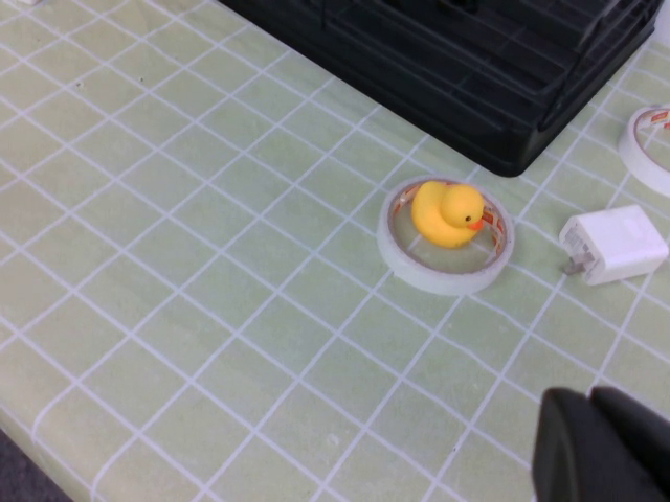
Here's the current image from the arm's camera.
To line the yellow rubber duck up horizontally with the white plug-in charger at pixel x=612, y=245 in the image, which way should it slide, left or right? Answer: right
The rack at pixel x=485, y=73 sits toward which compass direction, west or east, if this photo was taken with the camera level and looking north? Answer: east
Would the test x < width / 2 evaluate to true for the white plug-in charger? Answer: no
